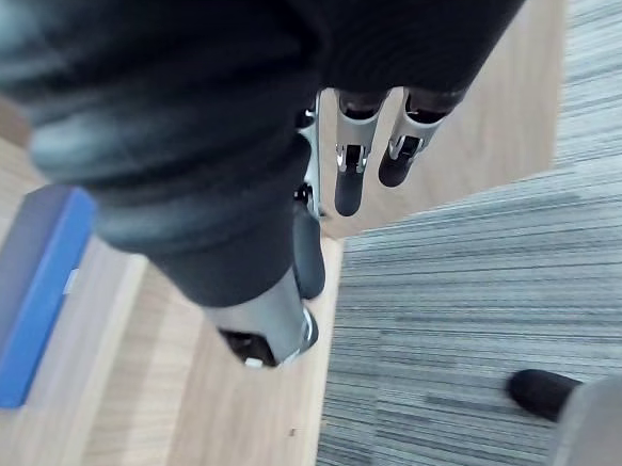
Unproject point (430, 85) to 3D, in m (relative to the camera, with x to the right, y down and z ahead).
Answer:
(0.030, -0.037, 0.083)

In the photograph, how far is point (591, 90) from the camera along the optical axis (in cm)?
64.6

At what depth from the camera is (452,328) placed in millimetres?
597

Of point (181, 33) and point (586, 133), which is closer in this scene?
point (181, 33)

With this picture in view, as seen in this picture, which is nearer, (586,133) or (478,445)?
(478,445)

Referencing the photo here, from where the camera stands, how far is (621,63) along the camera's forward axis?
63.7cm

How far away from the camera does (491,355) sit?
54.8cm

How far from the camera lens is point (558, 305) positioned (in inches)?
20.92

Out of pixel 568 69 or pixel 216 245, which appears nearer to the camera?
pixel 216 245

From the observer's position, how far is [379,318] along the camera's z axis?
677 mm

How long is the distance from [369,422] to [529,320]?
341 mm

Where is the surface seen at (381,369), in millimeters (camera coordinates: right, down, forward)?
(139, 272, 630)

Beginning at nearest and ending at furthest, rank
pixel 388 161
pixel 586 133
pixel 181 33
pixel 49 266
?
1. pixel 181 33
2. pixel 388 161
3. pixel 49 266
4. pixel 586 133

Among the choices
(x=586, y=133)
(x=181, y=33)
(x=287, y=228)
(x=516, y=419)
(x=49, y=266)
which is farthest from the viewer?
(x=586, y=133)

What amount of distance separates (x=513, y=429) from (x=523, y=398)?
53 mm

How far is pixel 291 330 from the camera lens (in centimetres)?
9.4

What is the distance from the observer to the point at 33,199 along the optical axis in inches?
19.09

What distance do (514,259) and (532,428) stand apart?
0.910 feet

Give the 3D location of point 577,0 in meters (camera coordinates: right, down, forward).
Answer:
(0.605, -0.528, 0.742)

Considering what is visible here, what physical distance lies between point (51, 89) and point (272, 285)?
55mm

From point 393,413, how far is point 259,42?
0.669 meters

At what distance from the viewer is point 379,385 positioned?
62.0 centimetres

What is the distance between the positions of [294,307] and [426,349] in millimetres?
594
